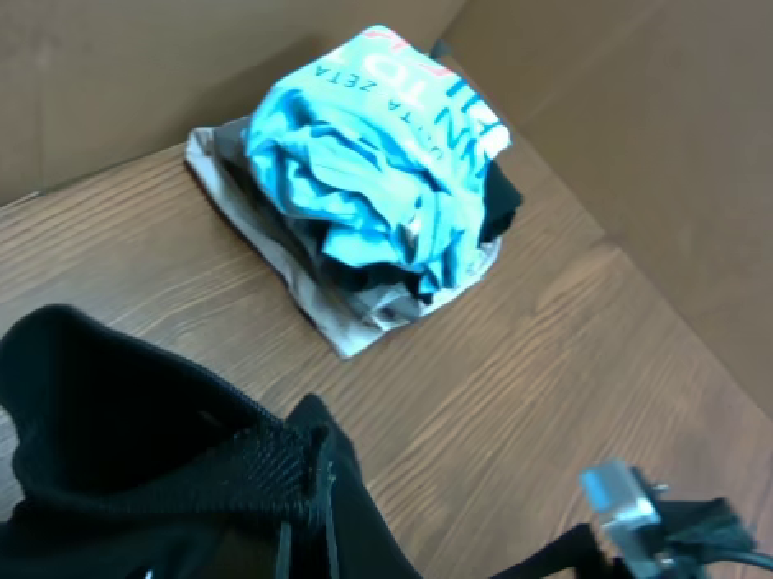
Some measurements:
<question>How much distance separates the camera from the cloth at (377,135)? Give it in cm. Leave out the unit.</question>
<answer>45.3</answer>
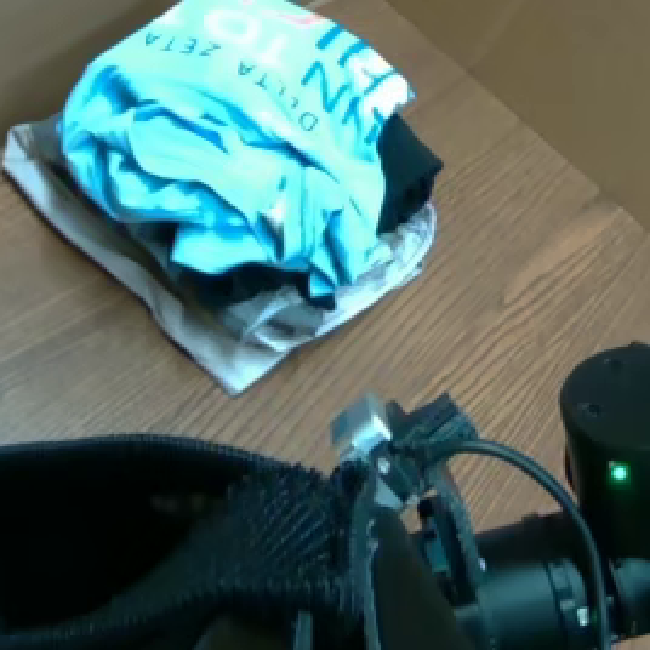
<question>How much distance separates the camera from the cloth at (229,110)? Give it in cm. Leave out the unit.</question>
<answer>53.8</answer>
